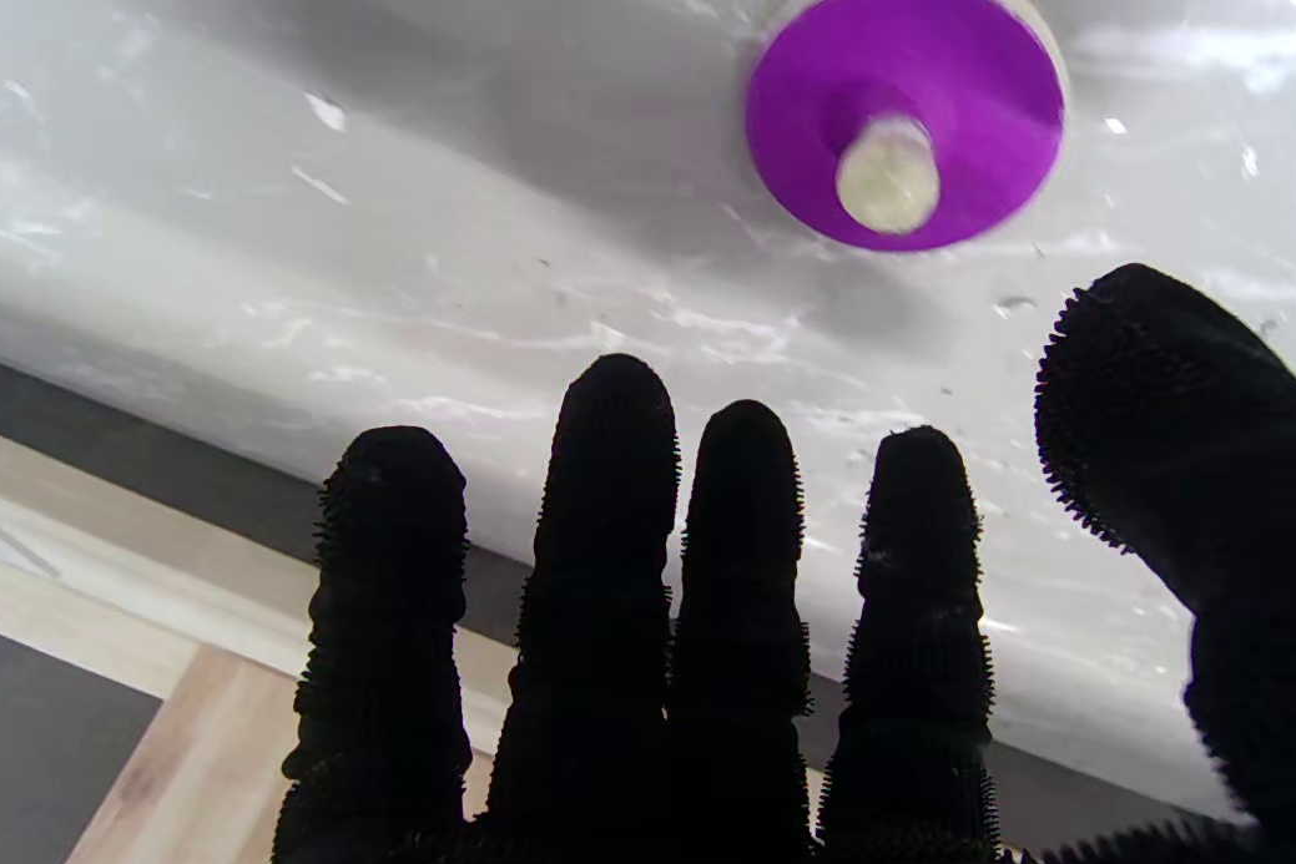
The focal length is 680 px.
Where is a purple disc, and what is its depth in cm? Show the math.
Pixel: (936, 60)
Opposite edges: (746, 125), (1062, 125)
Apparent size = 1062 − 746 = 316 px
Physical size ≈ 4.1 cm
Depth = focal length × physical size ÷ apparent size = 680 × 4.1 ÷ 316 = 8.8 cm
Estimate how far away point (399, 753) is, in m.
0.09
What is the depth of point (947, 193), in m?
0.10
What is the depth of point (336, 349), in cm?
23.3
